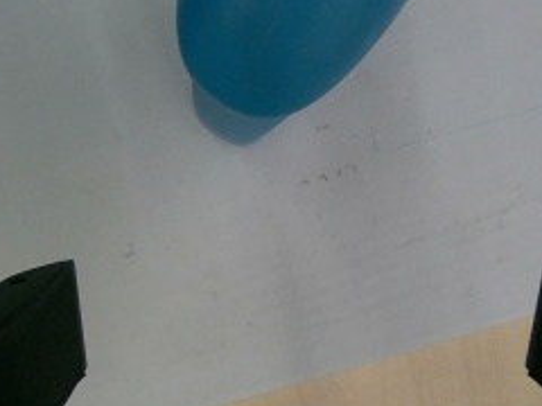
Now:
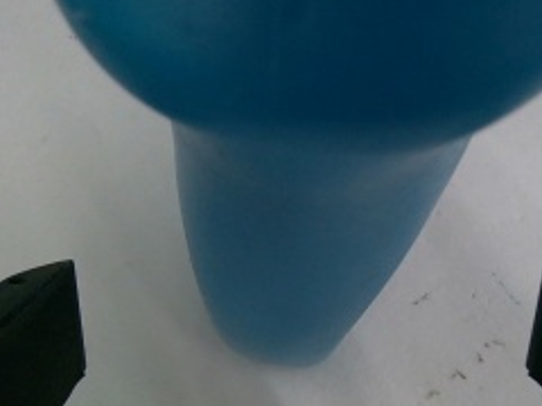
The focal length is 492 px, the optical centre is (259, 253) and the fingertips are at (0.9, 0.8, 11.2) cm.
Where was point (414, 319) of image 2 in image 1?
[314, 137]
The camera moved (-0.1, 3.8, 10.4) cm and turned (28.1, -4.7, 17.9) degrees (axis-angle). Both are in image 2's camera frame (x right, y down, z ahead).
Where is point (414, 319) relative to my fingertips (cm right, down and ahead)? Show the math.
Same point in image 1: (314, 137)
Lens distortion: small
With the camera's turn undone = (314, 137) rotated by (-28.1, 4.7, -17.9) degrees = (355, 361)
Disparity in x = 355 - 414 = -59 px
Pixels from centre = 355 - 259 = 96 px
Depth = (focal length * move right - pixels from centre * move ahead) / disparity = (492 * (-0.1) - 96 * 10.4) / (-59) = (-49.2 - 998.4) / (-59) = -1047.6 / (-59) = 17.8 cm
Right of the camera = (x - centre x) * depth / focal length = (414 - 259) * 17.8 / 492 = 5.6 cm
Down from the camera = (y - centre y) * depth / focal length = (319 - 253) * 17.8 / 492 = 2.4 cm
Offset = (right, down, depth) - fingertips = (5.6, 2.4, 17.8) - (0.9, 0.8, 11.2) = (4.7, 1.6, 6.6) cm
If I closed now, would that point be between the fingertips? no
